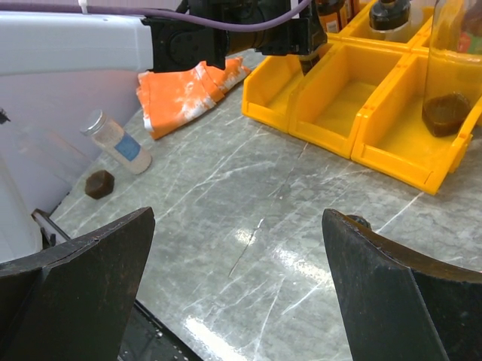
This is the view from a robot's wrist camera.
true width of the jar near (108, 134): 2 in
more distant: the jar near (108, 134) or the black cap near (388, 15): the jar
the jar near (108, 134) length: 6 in
